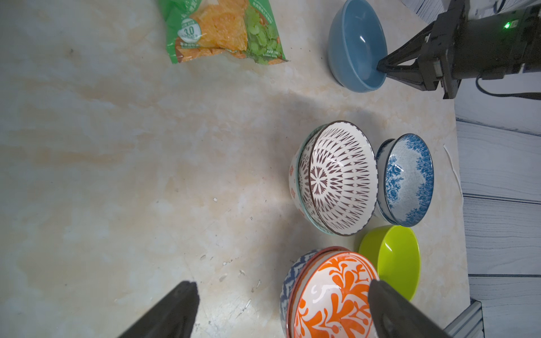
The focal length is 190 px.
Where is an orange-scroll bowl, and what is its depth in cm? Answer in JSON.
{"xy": [333, 292], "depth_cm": 23.4}
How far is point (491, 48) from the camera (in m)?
0.192
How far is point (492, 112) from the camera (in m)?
0.522
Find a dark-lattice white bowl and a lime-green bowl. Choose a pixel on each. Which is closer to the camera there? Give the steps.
Dark-lattice white bowl: at (343, 178), depth ~ 25.0 cm
Lime-green bowl: at (395, 261), depth ~ 30.8 cm
Depths: 25.0 < 30.8
Closer to the camera: dark-lattice white bowl
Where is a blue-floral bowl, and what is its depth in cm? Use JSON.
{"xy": [410, 178], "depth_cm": 29.1}
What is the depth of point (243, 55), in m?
0.194
